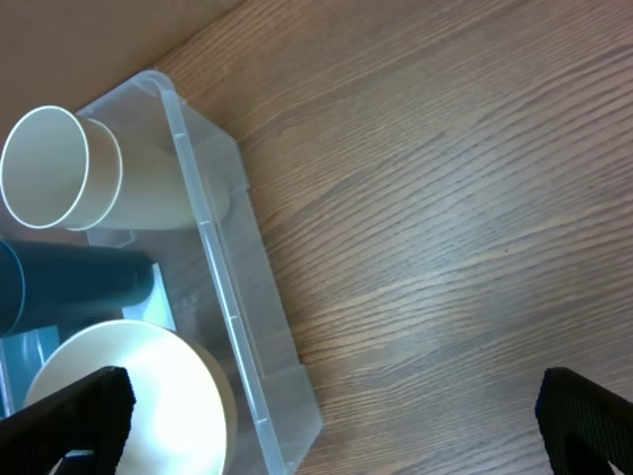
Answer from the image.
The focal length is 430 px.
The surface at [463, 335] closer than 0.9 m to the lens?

yes

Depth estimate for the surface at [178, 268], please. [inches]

20.3 in

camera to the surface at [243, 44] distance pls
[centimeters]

50.3 cm

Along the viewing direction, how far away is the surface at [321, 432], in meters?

0.443 m

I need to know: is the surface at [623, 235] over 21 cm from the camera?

yes

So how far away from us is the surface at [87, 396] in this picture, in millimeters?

81 mm

